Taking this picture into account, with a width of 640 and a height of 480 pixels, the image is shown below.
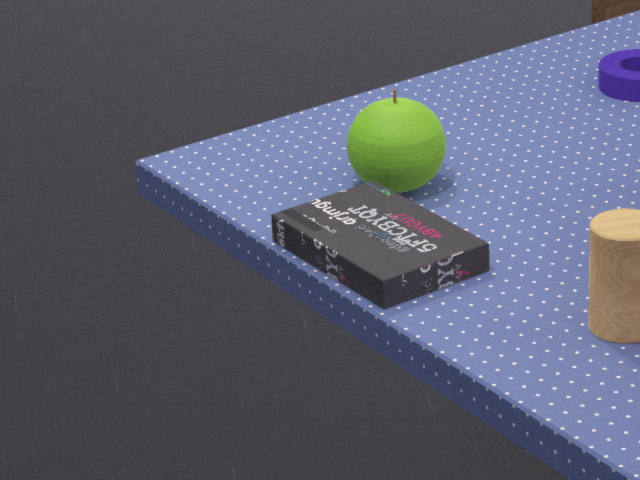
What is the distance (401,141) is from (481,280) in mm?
141

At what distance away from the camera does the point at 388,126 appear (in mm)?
1585

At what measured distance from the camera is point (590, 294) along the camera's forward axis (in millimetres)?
1409

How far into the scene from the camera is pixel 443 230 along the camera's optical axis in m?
1.512

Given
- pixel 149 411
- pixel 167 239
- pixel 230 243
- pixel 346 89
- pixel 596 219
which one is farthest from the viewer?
pixel 346 89

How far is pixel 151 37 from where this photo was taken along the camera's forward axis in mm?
4515

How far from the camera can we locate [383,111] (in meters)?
1.594

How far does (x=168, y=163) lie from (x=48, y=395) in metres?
1.590

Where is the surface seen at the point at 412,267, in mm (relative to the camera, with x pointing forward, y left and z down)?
(1465, -60, 18)

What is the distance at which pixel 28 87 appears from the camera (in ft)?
14.110

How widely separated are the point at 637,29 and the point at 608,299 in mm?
552

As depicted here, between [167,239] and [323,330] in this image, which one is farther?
[167,239]

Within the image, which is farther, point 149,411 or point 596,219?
point 149,411

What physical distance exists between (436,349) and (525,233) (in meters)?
0.175

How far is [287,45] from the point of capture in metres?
4.441

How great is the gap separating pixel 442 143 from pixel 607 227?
24.0 cm

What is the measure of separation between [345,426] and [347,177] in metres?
1.494

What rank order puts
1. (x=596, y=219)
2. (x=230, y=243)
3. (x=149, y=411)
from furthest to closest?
(x=149, y=411), (x=230, y=243), (x=596, y=219)

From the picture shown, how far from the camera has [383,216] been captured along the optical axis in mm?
1536

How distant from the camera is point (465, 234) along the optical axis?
150.5 cm

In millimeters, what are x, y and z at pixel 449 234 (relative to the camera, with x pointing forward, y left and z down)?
(1506, -87, -4)

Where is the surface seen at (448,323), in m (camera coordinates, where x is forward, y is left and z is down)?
(1.439, -0.082, 0.054)
